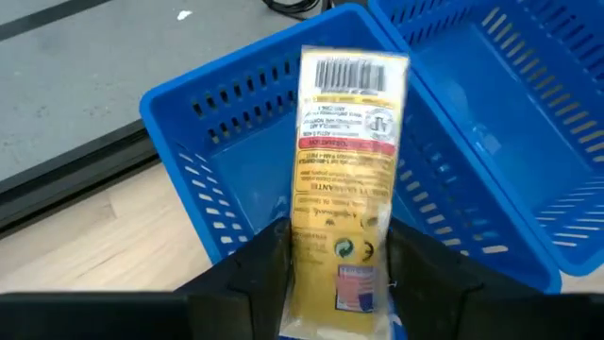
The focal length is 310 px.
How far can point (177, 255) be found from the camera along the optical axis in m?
0.165

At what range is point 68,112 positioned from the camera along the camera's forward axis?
0.559 feet

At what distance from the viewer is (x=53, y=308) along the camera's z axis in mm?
36

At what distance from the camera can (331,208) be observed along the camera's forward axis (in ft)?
0.293

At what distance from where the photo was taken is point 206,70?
12.8 centimetres

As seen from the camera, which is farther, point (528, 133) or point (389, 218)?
point (528, 133)

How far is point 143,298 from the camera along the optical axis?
0.035 metres

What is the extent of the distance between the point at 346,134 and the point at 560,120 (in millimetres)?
185

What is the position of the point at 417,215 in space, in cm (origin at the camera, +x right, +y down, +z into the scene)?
(6.4, 2.4, 17.2)

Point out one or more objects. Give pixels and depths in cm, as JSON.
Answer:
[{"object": "yellow-orange packet", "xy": [344, 170], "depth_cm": 8.8}]

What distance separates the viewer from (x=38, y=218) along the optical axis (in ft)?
0.542

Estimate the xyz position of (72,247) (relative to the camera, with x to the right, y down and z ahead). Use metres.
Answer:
(-0.125, 0.040, 0.163)

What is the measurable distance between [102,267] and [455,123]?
0.189 meters

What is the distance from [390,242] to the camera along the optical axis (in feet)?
0.305

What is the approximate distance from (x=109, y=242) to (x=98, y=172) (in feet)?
0.131

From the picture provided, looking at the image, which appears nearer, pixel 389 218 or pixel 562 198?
pixel 389 218

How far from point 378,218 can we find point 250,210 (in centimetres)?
9.5

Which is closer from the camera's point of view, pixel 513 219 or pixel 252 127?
pixel 513 219
